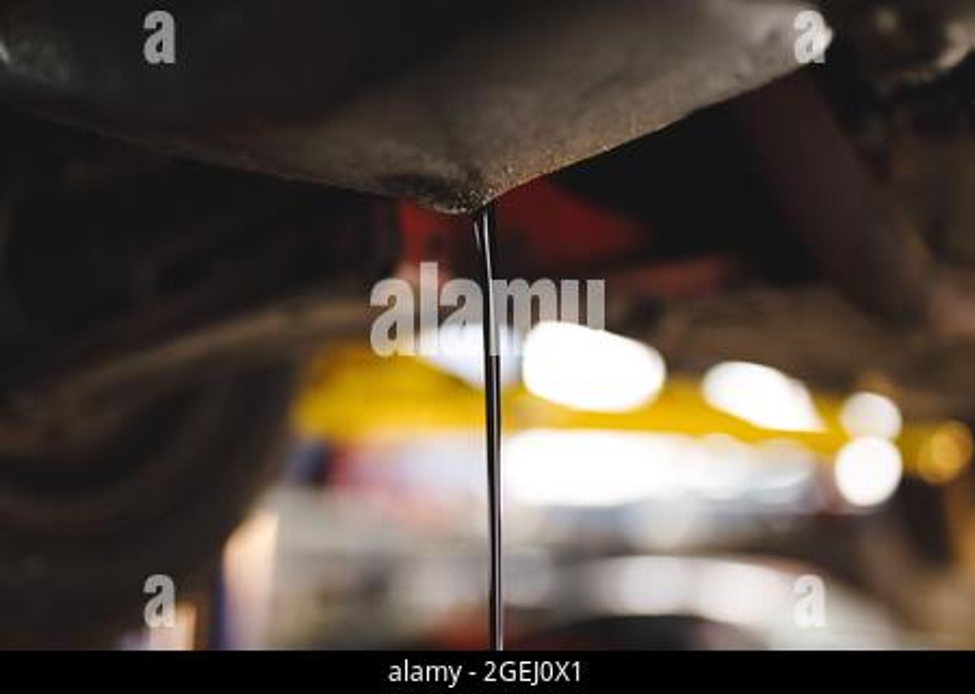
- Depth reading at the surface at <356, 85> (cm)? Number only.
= 52.8
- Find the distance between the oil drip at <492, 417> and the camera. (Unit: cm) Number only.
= 68.1
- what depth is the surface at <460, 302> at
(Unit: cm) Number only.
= 82.0
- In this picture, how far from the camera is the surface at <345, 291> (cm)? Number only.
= 79.3
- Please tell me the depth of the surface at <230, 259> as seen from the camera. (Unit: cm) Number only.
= 82.3
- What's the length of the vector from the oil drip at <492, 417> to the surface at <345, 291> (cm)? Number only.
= 13.9
